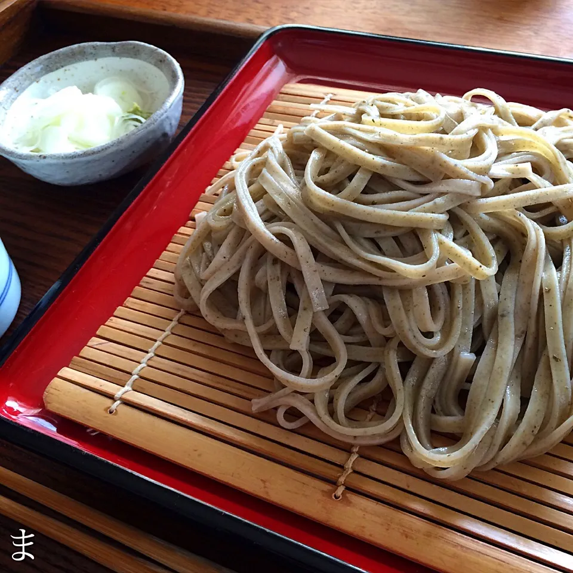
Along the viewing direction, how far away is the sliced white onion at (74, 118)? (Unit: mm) ~387 mm
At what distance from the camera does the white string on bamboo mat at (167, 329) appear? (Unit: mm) ~338 mm
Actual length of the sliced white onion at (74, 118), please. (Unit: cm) ~6.4 cm
